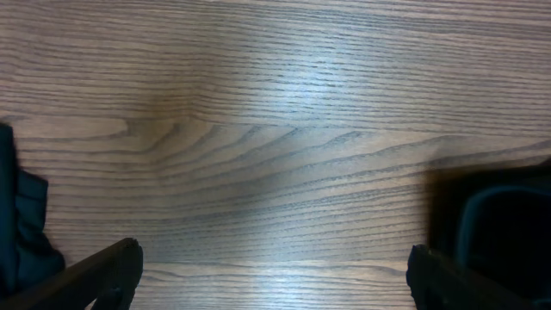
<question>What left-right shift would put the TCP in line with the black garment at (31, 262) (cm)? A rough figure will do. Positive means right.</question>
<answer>-19</answer>
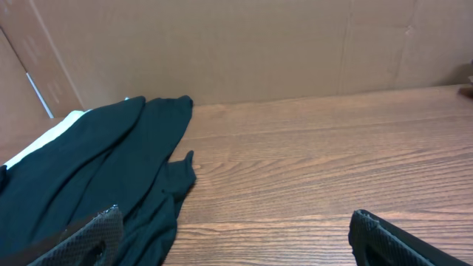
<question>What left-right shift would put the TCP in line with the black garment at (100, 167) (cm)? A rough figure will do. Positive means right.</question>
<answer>-21</answer>
